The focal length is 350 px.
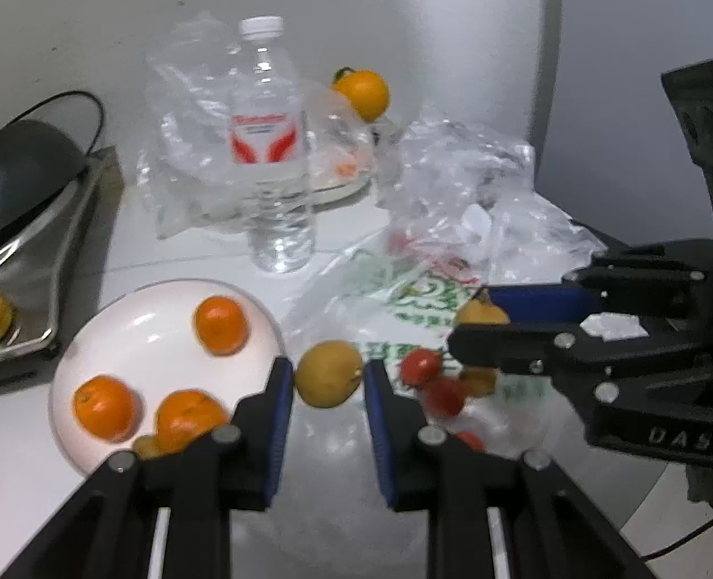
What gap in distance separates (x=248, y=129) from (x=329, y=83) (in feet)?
1.35

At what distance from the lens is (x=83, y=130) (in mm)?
403

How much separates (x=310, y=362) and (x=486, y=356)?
0.07 metres

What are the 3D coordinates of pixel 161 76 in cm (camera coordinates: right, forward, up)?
(-18.1, 24.9, 20.5)

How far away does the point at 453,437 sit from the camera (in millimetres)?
78

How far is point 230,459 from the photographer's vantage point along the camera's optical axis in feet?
0.23

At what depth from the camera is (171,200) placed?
1.133 feet

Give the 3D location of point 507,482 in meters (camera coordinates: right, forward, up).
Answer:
(0.036, 0.067, -0.045)

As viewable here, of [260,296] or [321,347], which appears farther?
[260,296]

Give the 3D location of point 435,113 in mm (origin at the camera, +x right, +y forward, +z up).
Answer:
(77, 294, 165)

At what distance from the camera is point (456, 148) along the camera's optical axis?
291 mm

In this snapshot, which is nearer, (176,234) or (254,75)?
(254,75)

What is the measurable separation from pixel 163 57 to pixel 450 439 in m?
0.38

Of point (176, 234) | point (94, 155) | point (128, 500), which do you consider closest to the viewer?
point (128, 500)

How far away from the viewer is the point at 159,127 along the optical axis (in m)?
0.30

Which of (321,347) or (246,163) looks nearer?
(321,347)

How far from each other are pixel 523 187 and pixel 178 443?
346 millimetres

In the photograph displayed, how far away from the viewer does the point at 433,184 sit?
302 mm

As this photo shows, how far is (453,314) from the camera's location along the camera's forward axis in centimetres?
29.0

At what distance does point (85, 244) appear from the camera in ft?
1.16

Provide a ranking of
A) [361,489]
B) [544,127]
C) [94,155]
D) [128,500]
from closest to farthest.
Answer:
[128,500] < [361,489] < [94,155] < [544,127]

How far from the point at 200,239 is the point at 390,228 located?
0.22 m

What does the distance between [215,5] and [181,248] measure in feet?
1.35
